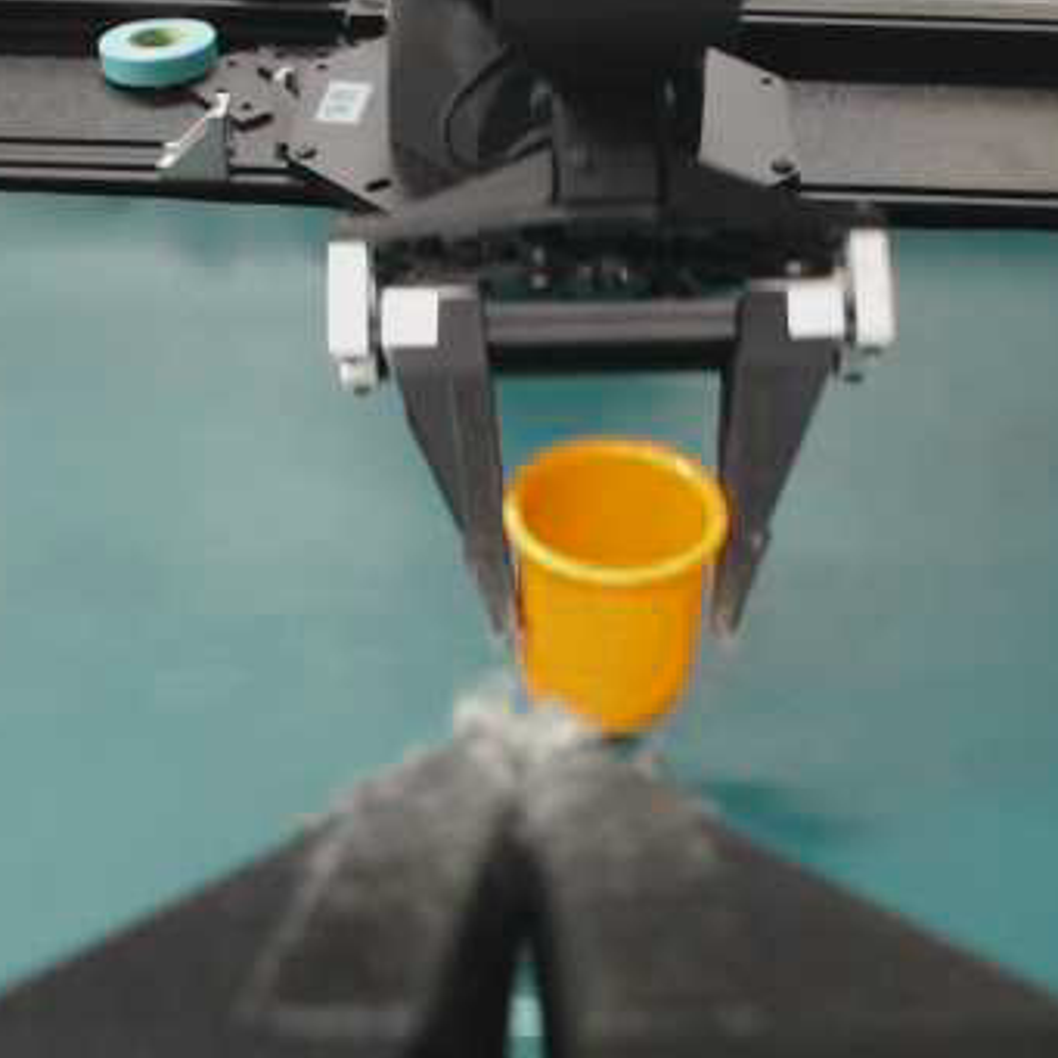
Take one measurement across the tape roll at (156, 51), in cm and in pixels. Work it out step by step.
Real size ≈ 5.4 cm
Edges: (97, 55), (218, 55)
Apparent size = 218 - 97 = 121 px
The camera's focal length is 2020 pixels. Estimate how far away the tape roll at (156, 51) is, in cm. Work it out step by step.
Distance = focal length * real size / apparent size = 2020 * 5.4 / 121 = 90.1 cm
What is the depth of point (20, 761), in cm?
54.9
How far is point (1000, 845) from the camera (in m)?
0.528
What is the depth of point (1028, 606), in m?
0.612
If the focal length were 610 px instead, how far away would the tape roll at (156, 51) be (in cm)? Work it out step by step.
Distance = focal length * real size / apparent size = 610 * 5.4 / 121 = 27.2 cm
